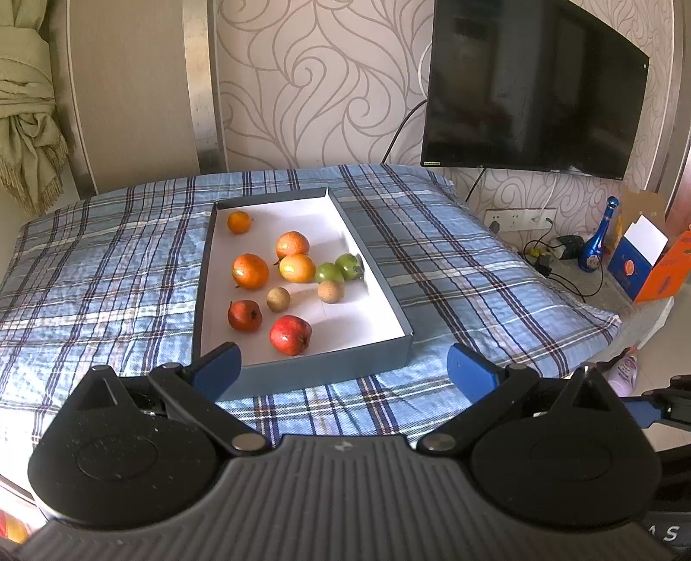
distance from the plaid cloth at pixel (108, 268) to the shallow grey box at pixel (328, 367): 370 mm.
distance from the point at (523, 136) to the point at (74, 329): 1017 mm.
distance from the point at (457, 171) to the point at (391, 401): 766 mm.
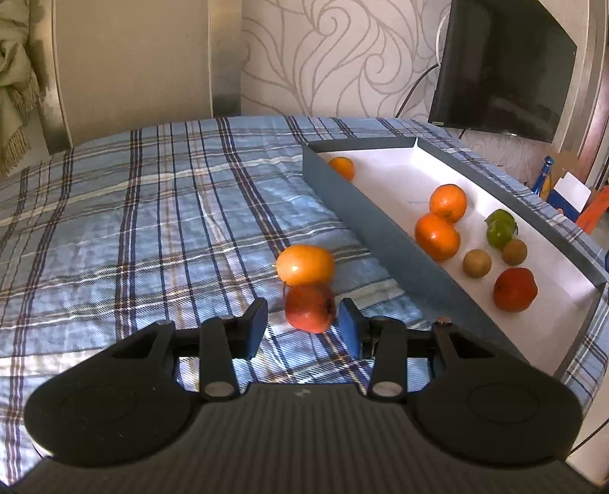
distance from the blue plaid cloth at pixel (152, 228) to the orange at pixel (305, 265): 152 mm.
distance from the point at (90, 133) to the red fruit at pixel (310, 312): 519 mm.
distance from the black TV at pixel (502, 68) to the bottle at pixel (542, 176): 637 mm.
